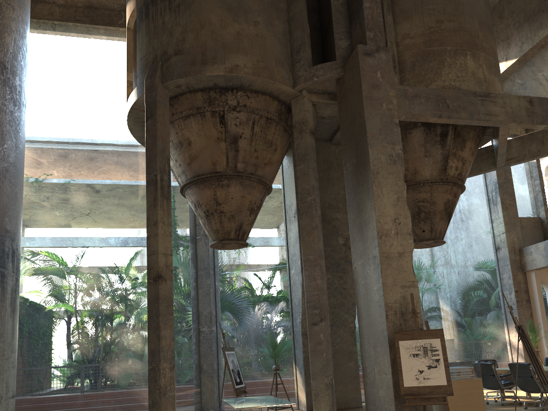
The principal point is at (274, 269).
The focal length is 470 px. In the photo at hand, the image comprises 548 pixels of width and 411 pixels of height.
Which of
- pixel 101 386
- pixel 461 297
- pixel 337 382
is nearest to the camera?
pixel 337 382

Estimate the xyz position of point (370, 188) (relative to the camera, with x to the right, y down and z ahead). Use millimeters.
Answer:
(1582, -1318, 7703)

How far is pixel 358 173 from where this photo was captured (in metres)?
8.15

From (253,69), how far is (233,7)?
128 cm

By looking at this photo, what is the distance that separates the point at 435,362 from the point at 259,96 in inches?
232

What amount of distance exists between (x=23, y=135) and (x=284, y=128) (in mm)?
5082

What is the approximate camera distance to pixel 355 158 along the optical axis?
8296 mm

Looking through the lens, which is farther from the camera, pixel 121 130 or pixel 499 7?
pixel 121 130

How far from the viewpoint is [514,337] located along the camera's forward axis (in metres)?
14.0

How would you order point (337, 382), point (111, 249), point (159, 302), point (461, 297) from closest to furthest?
point (159, 302)
point (337, 382)
point (111, 249)
point (461, 297)

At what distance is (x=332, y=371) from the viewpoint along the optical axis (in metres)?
8.54

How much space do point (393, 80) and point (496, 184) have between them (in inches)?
322

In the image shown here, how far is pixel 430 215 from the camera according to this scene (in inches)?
420

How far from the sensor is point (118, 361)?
39435mm

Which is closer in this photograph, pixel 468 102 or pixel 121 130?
pixel 468 102

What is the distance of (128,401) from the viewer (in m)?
36.9

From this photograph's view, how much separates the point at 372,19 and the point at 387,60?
810mm

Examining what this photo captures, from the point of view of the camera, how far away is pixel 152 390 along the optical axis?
7705 mm

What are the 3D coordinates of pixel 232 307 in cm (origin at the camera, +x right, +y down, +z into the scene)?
(-376, 352, 4260)

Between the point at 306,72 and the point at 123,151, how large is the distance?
4083cm

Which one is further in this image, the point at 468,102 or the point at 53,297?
the point at 53,297

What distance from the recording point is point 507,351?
49744 millimetres

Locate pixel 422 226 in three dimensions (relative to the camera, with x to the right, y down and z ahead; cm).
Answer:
(340, -98, 1076)
